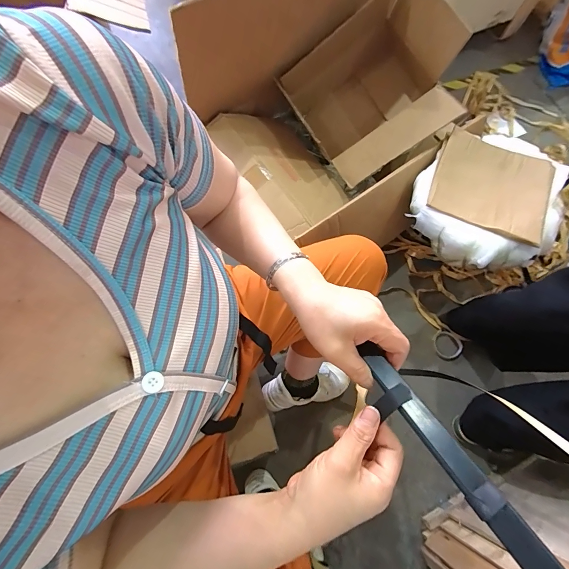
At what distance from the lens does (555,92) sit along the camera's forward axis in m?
1.380

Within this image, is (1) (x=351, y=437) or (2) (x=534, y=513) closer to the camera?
(1) (x=351, y=437)

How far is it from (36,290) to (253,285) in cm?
36.2

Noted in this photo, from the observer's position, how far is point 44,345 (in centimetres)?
19.0

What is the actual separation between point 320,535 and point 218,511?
0.096 metres

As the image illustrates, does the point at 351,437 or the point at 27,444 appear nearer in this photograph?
the point at 27,444

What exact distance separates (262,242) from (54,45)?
0.682 ft

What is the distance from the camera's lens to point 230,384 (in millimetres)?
394

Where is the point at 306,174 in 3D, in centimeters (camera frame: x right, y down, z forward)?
(6.1, -30.8, 88.0)

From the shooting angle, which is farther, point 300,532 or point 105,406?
point 300,532

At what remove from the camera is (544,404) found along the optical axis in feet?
1.986

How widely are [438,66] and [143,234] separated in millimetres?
935

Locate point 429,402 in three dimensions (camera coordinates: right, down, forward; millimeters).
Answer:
(408, 332, 882)

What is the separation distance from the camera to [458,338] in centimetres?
92.1

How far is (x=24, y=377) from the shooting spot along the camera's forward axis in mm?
183

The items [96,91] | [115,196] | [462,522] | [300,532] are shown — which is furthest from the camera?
[462,522]

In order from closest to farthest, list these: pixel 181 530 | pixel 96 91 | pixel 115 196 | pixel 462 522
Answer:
pixel 96 91 → pixel 115 196 → pixel 181 530 → pixel 462 522

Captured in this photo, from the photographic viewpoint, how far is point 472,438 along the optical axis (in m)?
0.801

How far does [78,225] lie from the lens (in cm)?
18.5

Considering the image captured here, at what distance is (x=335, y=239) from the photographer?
2.025 feet

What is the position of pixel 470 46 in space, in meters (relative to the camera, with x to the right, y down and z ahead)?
(0.834, -1.067, 1.407)

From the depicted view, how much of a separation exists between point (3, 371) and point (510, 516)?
0.318 meters

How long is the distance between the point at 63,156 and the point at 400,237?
3.239 feet
